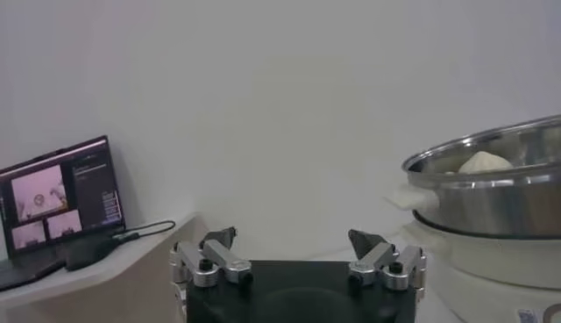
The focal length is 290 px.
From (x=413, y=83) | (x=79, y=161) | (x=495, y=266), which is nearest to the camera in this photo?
(x=495, y=266)

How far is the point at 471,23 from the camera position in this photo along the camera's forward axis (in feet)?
2.130

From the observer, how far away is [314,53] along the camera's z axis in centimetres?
69.2

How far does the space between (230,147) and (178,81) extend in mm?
213

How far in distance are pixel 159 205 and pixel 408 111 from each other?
672 mm

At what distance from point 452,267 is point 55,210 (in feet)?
2.917

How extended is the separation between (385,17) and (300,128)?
1.065 ft

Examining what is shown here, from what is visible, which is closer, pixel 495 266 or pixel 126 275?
pixel 495 266

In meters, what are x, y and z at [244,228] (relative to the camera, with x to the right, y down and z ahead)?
(-0.098, 0.171, 0.748)

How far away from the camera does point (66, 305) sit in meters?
0.816

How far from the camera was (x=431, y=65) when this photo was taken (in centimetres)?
66.6

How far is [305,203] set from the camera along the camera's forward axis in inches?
28.59

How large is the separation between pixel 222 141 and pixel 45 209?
50.0 centimetres

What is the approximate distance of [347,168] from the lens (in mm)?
708

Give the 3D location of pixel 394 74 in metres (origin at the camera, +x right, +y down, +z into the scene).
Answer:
(0.266, -0.208, 0.677)

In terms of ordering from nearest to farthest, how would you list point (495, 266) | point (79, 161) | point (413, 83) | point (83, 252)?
1. point (495, 266)
2. point (83, 252)
3. point (413, 83)
4. point (79, 161)

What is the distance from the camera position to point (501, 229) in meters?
0.282

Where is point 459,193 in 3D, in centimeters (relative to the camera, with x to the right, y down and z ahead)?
(18.9, 3.3, 30.5)

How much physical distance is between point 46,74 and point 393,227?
98.7 cm

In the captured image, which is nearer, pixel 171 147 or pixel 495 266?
pixel 495 266

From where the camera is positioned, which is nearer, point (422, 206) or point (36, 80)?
point (422, 206)

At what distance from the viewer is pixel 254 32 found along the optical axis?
0.701 meters

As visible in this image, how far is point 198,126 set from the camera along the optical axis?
2.409 feet
